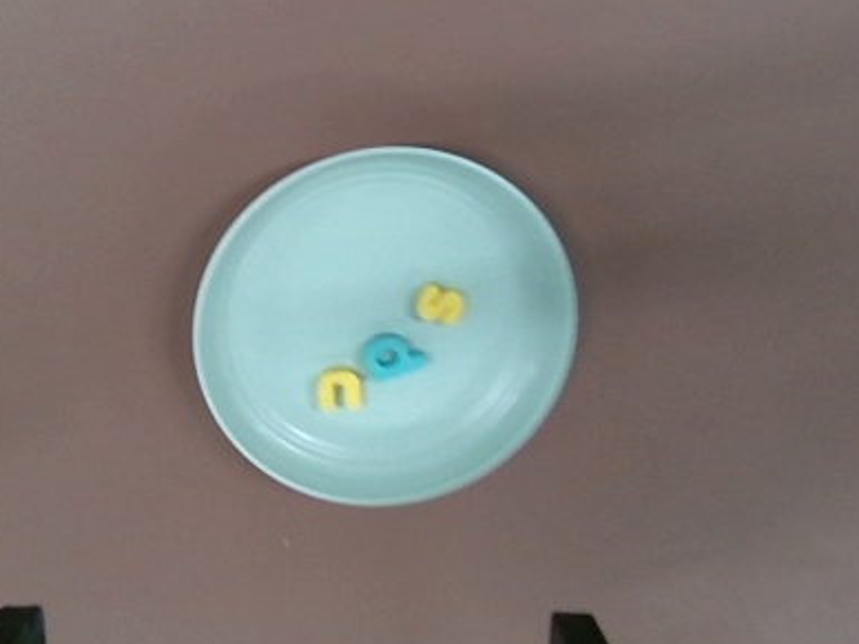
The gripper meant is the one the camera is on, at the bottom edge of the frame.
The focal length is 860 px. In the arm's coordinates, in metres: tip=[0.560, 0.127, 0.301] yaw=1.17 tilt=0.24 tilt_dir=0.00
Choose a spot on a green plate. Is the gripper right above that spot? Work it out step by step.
Green plate: at (315, 248)
Where the gripper would land: (278, 248)
Error right in the picture ≈ 0.019 m
Error up in the picture ≈ -0.002 m
Picture right, in the arm's axes = (cos(yaw), sin(yaw)) = (cos(1.17), sin(1.17)) = (0.390, 0.921)
Picture up, in the arm's axes = (-sin(yaw), cos(yaw)) = (-0.921, 0.390)
Move = error right · picture right + error up · picture up = 0.019 · (0.390, 0.921) + (-0.002) · (-0.921, 0.390) = (0.009, 0.017) m
Goal = tip + move = (0.560, 0.127) + (0.009, 0.017) = (0.569, 0.144) m
Distance to move = √(0.009² + 0.017²) = 0.019 m
Lined up (within 0.02 m)? 0.019 < 0.02, so yes
